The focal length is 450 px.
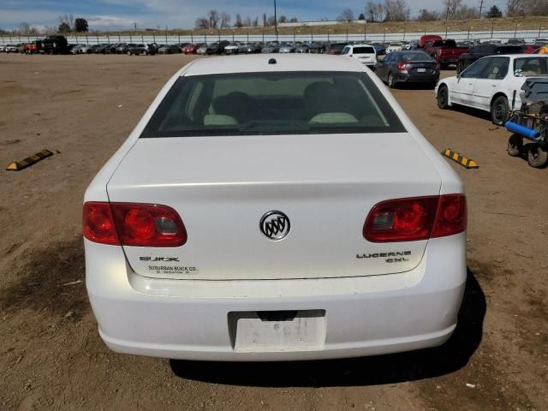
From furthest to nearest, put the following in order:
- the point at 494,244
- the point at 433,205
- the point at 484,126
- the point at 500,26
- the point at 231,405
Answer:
the point at 500,26 → the point at 484,126 → the point at 494,244 → the point at 231,405 → the point at 433,205

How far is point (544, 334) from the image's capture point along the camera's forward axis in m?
2.83

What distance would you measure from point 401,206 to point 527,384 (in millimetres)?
1331

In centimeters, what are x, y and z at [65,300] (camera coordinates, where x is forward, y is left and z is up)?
(330, 153, -70)

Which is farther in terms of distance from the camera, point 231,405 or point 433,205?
point 231,405

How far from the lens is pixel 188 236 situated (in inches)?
76.2

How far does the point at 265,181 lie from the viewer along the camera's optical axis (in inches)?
74.8

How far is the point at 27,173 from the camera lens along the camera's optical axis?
6559 millimetres

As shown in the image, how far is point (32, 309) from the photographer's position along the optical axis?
10.5 ft

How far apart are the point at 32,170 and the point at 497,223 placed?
6261mm

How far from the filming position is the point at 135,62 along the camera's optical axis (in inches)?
1617

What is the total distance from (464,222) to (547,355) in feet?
3.99

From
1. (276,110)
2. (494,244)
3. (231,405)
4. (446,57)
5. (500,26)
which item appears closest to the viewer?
(231,405)

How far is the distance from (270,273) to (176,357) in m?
0.60

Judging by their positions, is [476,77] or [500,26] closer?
[476,77]

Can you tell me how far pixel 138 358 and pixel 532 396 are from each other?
7.20 ft

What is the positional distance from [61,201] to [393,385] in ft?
14.7

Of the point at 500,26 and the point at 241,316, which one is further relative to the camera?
the point at 500,26

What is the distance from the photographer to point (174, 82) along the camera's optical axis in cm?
308

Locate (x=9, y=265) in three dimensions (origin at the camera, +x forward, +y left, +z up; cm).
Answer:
(385, 227, -52)

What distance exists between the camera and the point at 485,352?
269cm

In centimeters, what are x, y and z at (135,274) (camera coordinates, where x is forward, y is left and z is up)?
(203, 63, -31)

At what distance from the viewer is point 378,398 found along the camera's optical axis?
237cm
